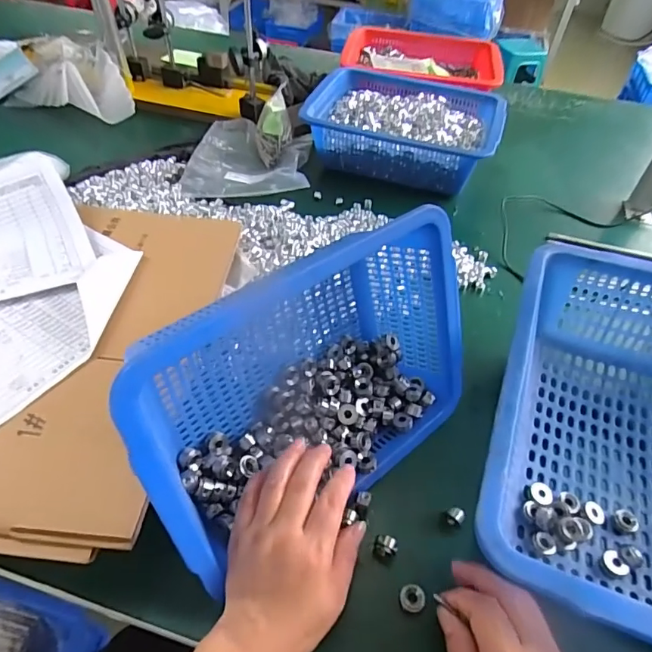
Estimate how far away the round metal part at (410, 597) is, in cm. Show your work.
Edges: (412, 584), (412, 614)
Real size ≈ 2.4 cm
Apparent size = 614 - 584 = 30 px
Focal length ≈ 490 px
Depth = focal length · real size / apparent size = 490 · 2.4 / 30 = 39.2 cm
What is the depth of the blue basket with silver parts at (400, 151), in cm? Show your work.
Edges: (299, 111), (499, 146)
Real size ≈ 35.4 cm
Apparent size = √((499 - 299)² + (146 - 111)²) = 203 px
Depth = focal length · real size / apparent size = 490 · 35.4 / 203 = 85.4 cm
